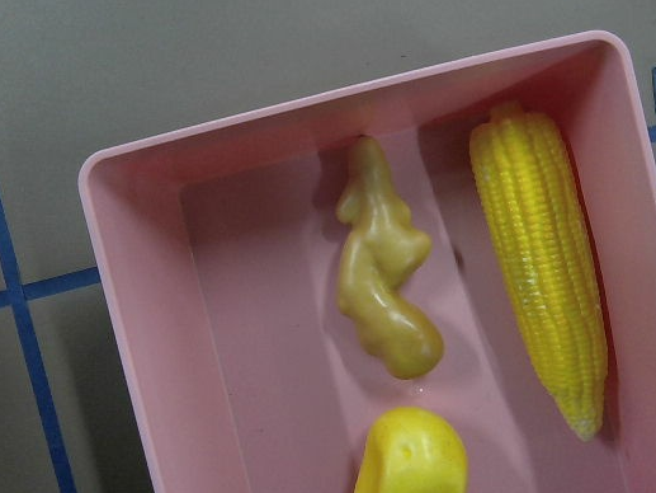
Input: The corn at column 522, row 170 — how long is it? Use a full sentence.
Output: The physical length of the corn at column 522, row 170 comes to roughly 185 mm.
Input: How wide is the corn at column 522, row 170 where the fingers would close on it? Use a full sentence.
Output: The corn at column 522, row 170 is roughly 46 mm across.
